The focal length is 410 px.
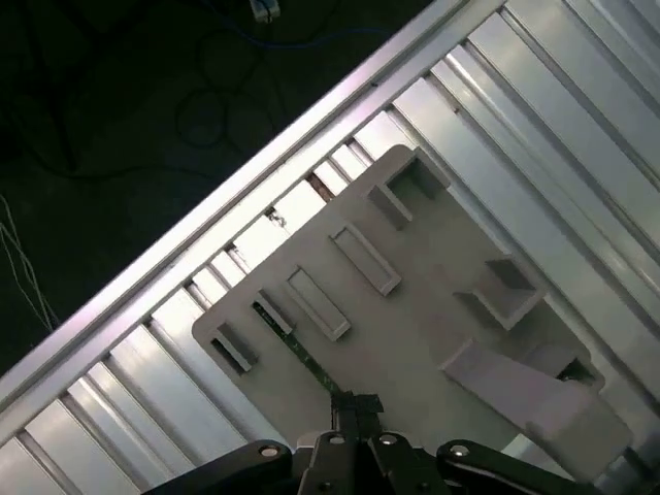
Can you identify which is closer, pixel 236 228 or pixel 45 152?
pixel 236 228

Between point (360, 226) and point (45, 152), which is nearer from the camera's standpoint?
point (360, 226)

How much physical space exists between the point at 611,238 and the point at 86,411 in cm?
41.2

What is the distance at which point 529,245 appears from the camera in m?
0.31

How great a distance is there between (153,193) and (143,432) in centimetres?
94.4

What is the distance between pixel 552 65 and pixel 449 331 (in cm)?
22.1

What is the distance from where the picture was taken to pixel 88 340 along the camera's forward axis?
0.30 metres

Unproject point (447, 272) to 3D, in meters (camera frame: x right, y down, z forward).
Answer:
(0.086, 0.014, 0.296)

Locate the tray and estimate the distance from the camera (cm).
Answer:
(433, 341), 29.4 cm

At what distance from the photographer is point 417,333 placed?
0.29 meters

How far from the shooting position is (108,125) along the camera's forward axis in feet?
3.68

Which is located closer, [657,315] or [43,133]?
[657,315]

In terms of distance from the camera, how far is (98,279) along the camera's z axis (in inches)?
43.64

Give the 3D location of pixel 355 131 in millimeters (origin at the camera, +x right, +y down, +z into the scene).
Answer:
(20, -92, 307)

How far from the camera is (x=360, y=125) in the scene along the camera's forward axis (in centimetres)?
30.7

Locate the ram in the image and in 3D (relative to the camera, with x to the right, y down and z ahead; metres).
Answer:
(300, 354), at (-0.019, 0.068, 0.276)

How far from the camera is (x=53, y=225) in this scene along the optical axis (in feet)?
3.65

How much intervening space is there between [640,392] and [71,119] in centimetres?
133.9

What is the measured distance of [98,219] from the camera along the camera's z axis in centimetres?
111.4
